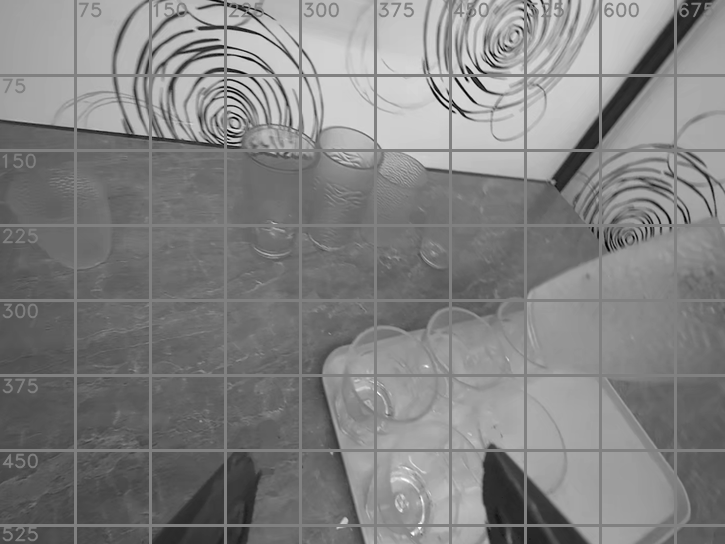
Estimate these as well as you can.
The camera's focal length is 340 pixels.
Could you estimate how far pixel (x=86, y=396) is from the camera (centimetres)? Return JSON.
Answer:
{"result_cm": 31.3}
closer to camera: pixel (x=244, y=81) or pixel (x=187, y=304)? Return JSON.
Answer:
{"result": "pixel (x=187, y=304)"}
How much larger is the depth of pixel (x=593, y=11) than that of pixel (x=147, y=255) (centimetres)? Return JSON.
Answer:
{"result_cm": 17.5}
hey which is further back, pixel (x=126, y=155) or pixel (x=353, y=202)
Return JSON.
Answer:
{"result": "pixel (x=126, y=155)"}
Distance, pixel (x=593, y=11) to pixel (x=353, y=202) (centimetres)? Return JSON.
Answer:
{"result_cm": 56.7}
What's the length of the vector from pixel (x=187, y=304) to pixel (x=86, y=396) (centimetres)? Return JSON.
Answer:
{"result_cm": 11.5}
